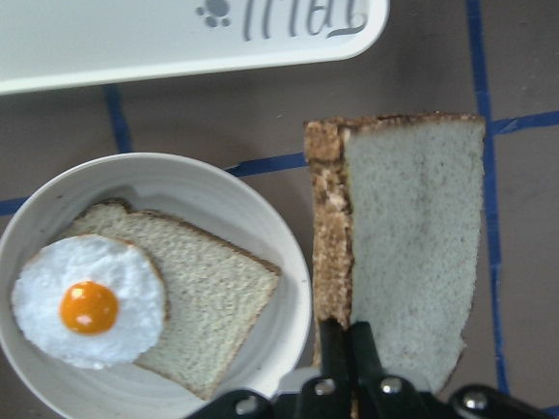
| width across the egg (cm) | 9 |
| the egg z-depth (cm) | 28 |
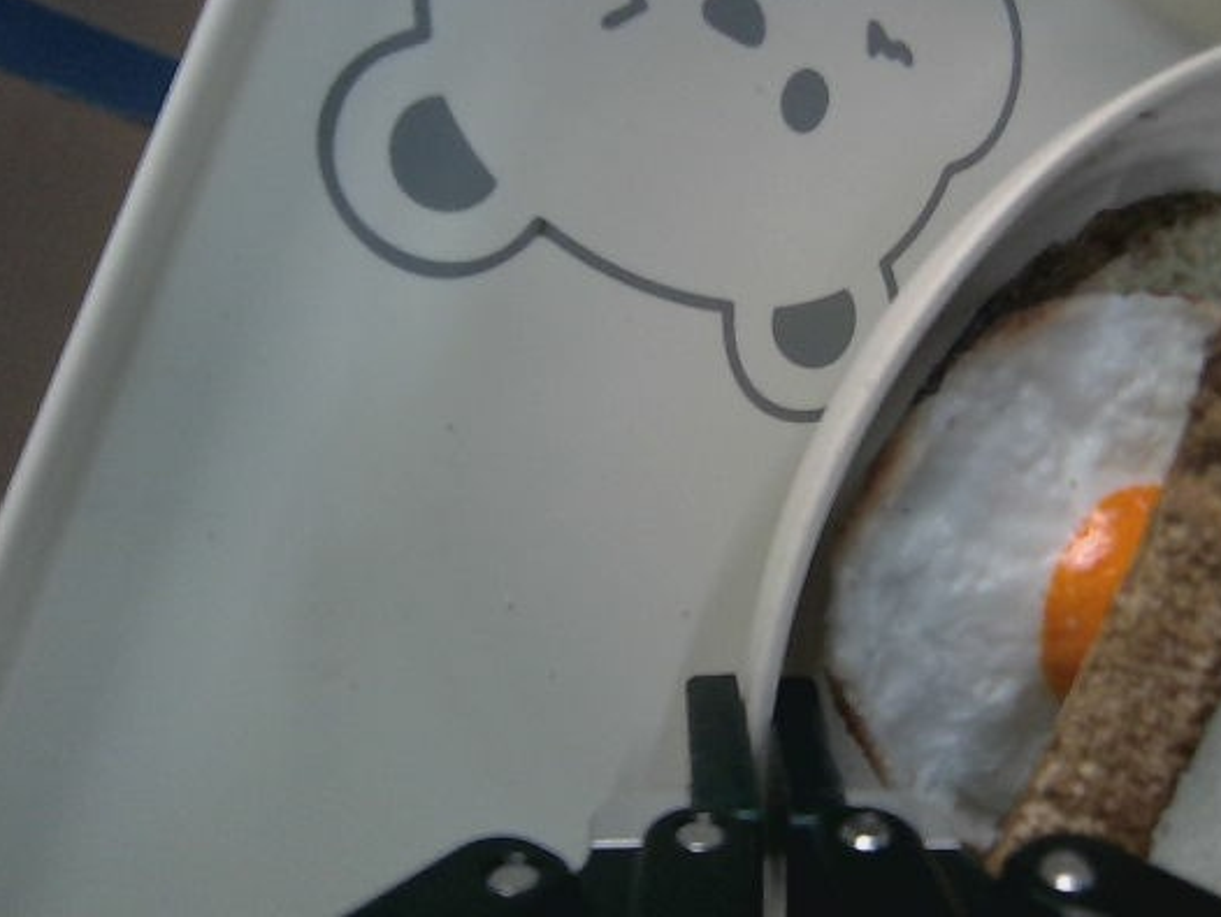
| the egg at pixel x=1006, y=509 z-depth (cm) | 17 |
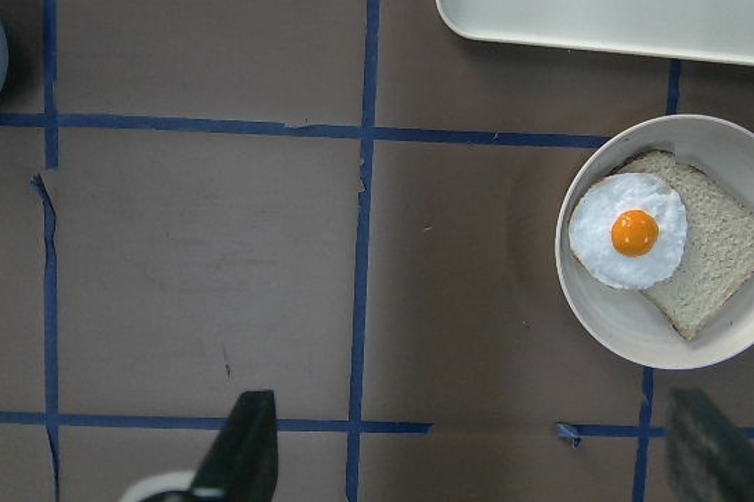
| the egg z-depth (cm) | 49 |
